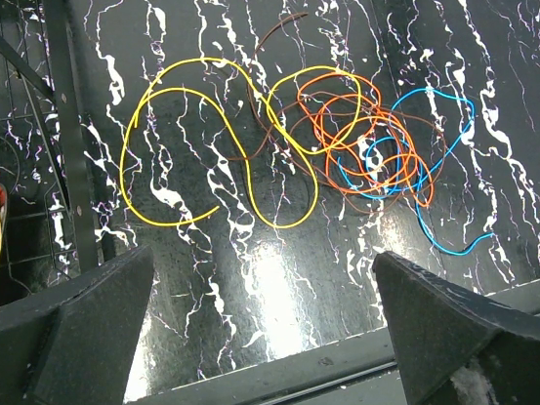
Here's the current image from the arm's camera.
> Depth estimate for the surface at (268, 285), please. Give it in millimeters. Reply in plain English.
The range from the camera to the surface at (268, 285) is 370 millimeters.
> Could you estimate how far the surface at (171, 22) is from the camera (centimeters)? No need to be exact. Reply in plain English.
Measured from the camera, the surface at (171, 22) is 40 centimeters away.
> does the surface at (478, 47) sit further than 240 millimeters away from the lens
yes
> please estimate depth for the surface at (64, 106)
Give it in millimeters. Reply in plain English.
The surface at (64, 106) has a depth from the camera of 309 millimeters.
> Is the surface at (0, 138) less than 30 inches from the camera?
yes
